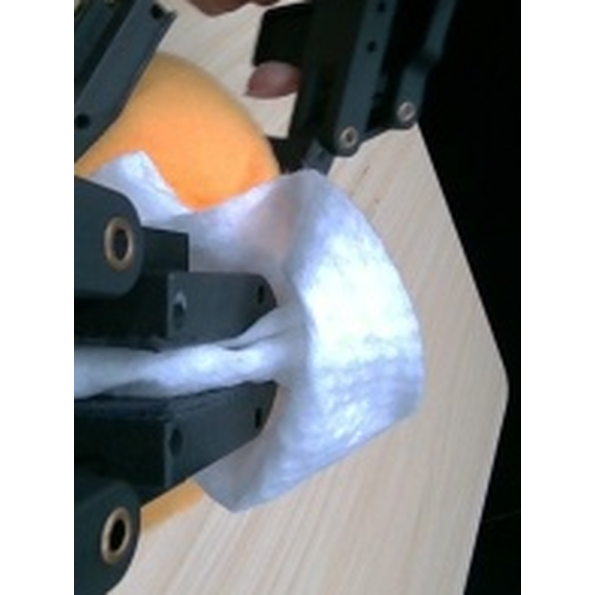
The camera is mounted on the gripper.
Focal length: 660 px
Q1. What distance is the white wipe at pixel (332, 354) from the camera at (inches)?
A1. 3.8 in.

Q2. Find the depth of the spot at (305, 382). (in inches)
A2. 3.8 in.

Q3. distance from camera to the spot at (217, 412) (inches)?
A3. 3.3 in.

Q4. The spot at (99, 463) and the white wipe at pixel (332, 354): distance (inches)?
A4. 1.5 in.

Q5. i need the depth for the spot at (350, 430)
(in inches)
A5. 4.1 in.

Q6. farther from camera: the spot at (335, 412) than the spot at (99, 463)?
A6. Yes.

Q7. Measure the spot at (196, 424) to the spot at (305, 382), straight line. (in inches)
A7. 0.9 in.

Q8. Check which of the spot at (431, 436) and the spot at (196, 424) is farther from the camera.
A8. The spot at (431, 436).

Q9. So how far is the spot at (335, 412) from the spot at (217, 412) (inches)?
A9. 0.8 in.

